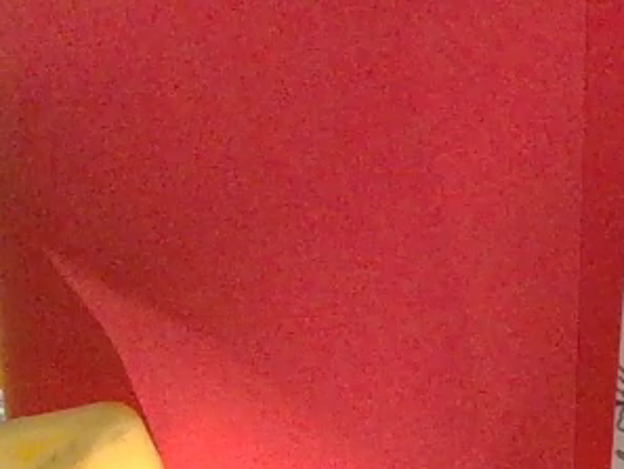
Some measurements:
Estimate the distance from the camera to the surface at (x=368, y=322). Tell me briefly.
10.1 centimetres from the camera.
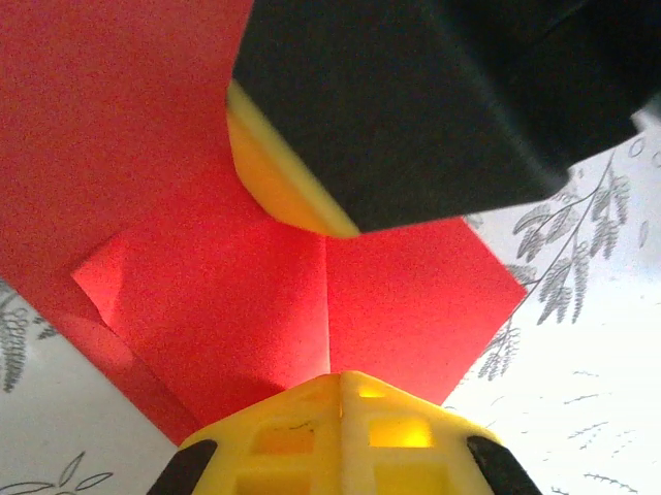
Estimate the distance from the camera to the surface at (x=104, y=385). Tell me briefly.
9.0 centimetres from the camera.
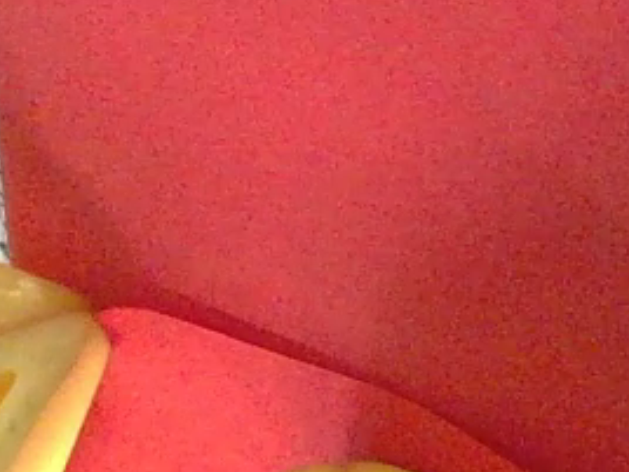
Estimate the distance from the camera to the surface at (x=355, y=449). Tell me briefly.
9.4 centimetres from the camera.
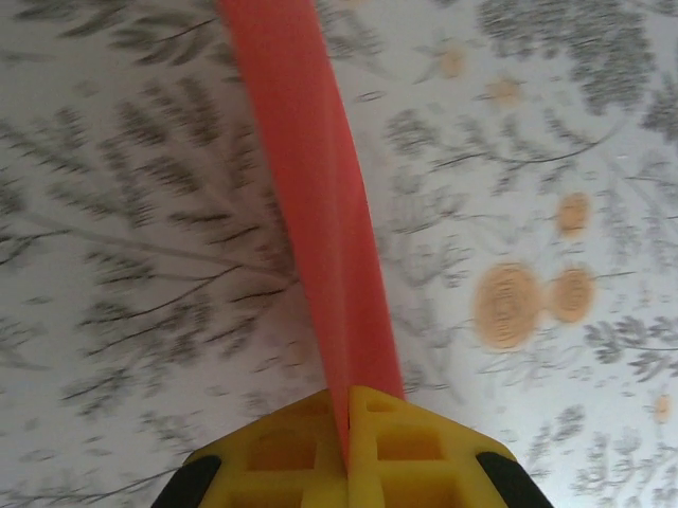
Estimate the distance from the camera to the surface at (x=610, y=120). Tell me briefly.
19.7 centimetres from the camera.
